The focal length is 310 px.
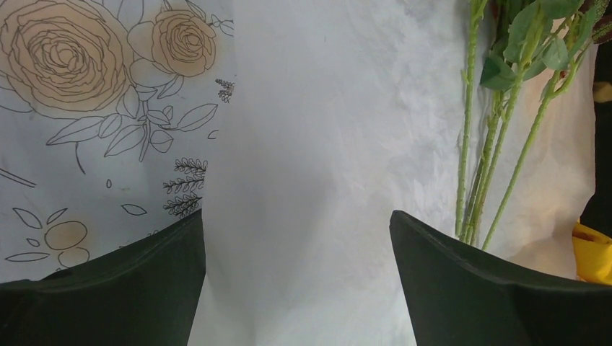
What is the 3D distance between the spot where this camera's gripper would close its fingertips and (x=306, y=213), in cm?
4.4

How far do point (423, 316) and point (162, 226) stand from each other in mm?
114

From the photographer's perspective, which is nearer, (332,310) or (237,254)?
(237,254)

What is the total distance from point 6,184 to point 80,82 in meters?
0.04

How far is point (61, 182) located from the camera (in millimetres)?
112

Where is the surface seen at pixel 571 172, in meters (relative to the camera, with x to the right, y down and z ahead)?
(0.407, -0.006, 0.471)

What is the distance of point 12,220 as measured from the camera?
0.348ft

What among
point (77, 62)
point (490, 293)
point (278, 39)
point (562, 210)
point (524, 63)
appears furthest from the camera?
point (562, 210)

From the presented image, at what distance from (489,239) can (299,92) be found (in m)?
0.38

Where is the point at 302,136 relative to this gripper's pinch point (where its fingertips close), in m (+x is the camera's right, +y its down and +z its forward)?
(-0.001, -0.041, 0.028)

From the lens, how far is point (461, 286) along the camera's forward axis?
0.08m

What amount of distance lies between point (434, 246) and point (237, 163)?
0.325 feet

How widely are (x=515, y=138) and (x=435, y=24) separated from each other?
222 millimetres

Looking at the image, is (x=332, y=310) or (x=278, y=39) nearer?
(x=278, y=39)

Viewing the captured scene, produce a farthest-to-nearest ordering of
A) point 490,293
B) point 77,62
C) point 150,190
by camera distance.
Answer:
1. point 150,190
2. point 77,62
3. point 490,293

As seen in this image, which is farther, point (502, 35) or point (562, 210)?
point (562, 210)

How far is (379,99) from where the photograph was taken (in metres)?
0.21

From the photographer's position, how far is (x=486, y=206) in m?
0.39

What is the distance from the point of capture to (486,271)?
0.08m

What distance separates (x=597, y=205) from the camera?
53.7 cm

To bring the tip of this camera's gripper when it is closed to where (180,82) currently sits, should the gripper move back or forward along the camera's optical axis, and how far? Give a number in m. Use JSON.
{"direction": "back", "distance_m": 0.019}

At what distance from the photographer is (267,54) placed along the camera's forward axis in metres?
0.15

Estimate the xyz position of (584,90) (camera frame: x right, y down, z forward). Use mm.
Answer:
(429, -133, 476)

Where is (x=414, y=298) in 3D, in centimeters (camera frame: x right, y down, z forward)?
(4.1, 4.7, 11.7)

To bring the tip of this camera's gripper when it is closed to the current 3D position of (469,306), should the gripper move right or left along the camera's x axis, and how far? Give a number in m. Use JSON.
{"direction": "right", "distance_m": 0.043}

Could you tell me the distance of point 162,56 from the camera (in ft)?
0.41

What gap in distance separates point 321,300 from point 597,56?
2.003 ft
